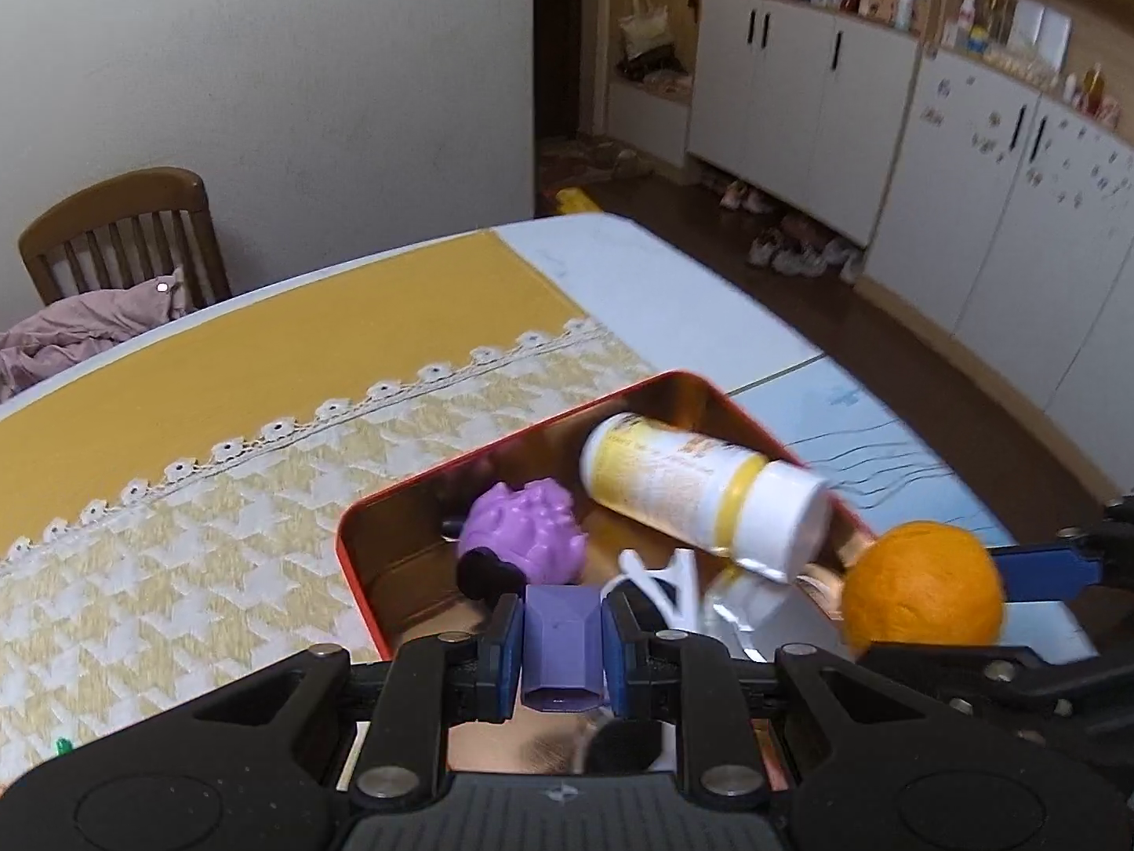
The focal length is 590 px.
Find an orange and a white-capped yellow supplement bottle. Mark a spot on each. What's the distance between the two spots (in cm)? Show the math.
Orange: at (925, 584), depth ≈ 13.3 cm
White-capped yellow supplement bottle: at (733, 503), depth ≈ 21.6 cm
Offset across the image ≈ 3.7 cm
Depth offset = 21.6 - 13.3 = 8.3 cm
Straight-line distance = √(offset across the image² + depth offset²) = √(3.7² + 8.3²) = 9.1 cm
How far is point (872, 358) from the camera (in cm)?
161.5
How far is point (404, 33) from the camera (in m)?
0.842
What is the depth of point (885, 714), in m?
0.072
